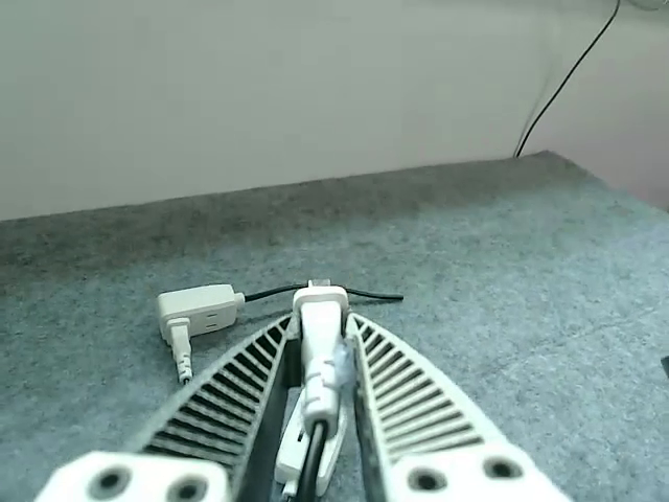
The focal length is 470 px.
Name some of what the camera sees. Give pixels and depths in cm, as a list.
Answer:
- white two-prong plug [317, 350]: 11.9 cm

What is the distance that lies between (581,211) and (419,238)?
0.241m

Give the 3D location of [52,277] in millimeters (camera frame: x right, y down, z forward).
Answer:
(-204, 19, 343)

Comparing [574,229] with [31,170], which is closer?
[31,170]

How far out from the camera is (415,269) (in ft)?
1.375

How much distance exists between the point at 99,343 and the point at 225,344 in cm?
7.6

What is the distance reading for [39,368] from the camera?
0.273m

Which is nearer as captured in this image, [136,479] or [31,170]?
[136,479]

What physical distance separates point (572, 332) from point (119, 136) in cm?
41.2

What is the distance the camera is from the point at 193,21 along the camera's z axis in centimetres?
39.9

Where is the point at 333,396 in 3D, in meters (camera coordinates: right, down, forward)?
(0.000, 0.034, 0.112)

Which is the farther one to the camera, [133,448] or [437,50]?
[437,50]

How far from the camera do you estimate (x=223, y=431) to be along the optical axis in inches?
3.39

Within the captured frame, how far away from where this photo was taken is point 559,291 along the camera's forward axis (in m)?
0.420

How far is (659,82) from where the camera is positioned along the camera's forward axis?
79.0 cm

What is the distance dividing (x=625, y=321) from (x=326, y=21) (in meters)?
0.378

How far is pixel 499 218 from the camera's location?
20.83 inches

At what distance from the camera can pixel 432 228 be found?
48.7cm
